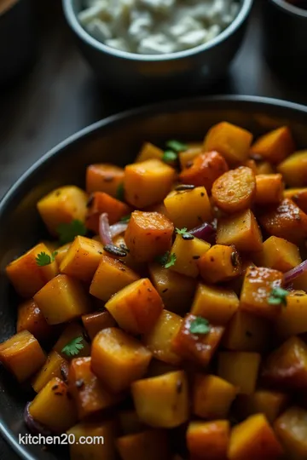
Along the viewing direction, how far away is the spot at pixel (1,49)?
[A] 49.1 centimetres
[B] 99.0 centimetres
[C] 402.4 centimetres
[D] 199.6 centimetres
[A]
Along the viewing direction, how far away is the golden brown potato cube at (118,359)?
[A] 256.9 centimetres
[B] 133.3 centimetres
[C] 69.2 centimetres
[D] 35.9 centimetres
[D]
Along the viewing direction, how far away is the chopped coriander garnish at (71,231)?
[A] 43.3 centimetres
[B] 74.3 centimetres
[A]
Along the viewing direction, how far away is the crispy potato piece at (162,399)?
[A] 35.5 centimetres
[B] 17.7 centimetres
[A]
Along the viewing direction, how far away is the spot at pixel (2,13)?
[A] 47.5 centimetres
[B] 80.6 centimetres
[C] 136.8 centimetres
[A]
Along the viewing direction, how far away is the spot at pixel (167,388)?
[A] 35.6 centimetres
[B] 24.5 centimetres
[A]
